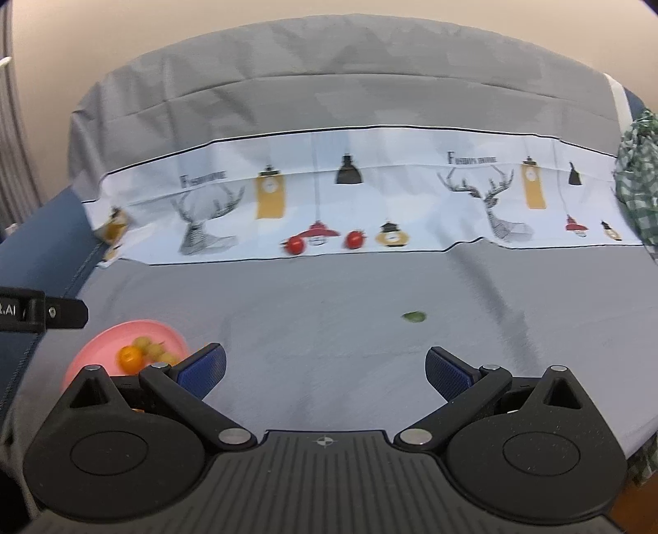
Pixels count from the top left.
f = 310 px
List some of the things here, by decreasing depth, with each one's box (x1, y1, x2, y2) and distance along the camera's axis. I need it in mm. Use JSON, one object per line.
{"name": "red tomato", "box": [285, 236, 306, 255], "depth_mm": 522}
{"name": "red tomato", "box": [345, 230, 365, 249], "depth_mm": 520}
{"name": "green leaf", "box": [402, 311, 427, 323], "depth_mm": 401}
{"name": "green grape", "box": [132, 336, 152, 352], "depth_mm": 351}
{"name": "pink plate", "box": [62, 320, 189, 391], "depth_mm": 350}
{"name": "green grape", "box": [146, 343, 165, 361], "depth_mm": 346}
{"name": "orange fruit", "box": [117, 346, 144, 375], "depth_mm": 320}

